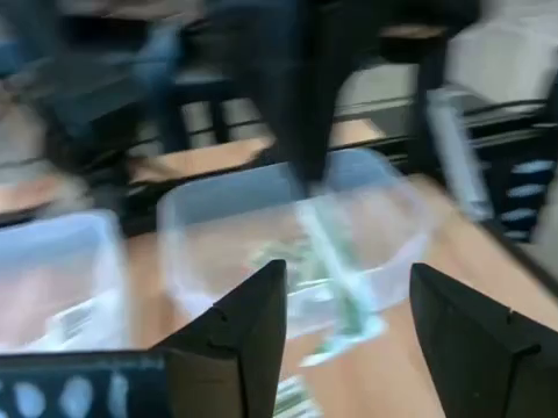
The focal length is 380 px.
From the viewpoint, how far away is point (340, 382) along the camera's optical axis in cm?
26.1

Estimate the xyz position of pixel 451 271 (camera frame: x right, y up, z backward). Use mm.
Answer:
(158, -57, -329)

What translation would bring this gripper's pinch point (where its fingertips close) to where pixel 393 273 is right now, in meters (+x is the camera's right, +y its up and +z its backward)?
(0.067, -0.030, -0.175)

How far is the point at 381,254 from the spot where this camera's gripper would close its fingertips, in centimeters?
26.1

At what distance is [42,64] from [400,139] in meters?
0.378

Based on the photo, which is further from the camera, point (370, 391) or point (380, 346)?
point (380, 346)

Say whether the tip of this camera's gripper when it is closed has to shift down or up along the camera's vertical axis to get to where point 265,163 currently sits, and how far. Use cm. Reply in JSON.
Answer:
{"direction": "up", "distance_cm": 6.8}

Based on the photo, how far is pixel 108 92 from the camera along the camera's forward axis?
346 millimetres

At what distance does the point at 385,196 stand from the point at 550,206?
1.110 ft

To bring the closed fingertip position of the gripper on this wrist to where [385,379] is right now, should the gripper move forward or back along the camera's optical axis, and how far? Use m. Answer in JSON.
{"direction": "forward", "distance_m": 0.150}

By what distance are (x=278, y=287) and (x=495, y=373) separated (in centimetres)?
4.8

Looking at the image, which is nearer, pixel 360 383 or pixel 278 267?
pixel 278 267

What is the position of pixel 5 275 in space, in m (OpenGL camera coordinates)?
(-0.252, -0.062, -0.373)

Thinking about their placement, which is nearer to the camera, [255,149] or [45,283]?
[45,283]

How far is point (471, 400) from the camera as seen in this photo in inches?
2.73

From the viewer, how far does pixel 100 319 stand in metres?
0.323

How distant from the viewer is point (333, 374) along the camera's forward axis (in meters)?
0.266

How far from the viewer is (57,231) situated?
337mm

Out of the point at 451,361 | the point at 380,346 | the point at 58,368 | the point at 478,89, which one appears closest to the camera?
the point at 58,368

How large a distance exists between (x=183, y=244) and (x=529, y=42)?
3.981 m

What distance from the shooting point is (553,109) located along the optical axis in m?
0.494

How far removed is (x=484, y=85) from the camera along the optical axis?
2604mm

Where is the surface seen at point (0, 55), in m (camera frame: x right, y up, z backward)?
(-0.462, 0.257, -0.678)

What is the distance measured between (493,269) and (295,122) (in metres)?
0.269

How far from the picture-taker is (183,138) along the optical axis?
76.4 centimetres

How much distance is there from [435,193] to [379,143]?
103 mm

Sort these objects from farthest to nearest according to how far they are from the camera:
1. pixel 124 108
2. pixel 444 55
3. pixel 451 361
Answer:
pixel 444 55, pixel 124 108, pixel 451 361
